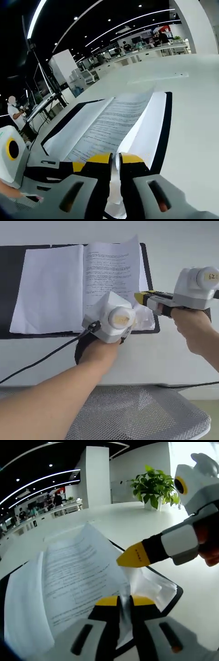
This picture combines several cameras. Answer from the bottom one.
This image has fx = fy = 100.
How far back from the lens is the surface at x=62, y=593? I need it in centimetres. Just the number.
12.7
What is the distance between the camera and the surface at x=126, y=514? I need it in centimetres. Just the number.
52.3
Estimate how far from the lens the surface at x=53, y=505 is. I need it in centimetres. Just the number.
359.0
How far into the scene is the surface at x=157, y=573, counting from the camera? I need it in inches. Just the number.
6.0
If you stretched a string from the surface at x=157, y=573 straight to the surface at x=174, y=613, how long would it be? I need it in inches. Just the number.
3.2
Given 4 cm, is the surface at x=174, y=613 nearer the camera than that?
no
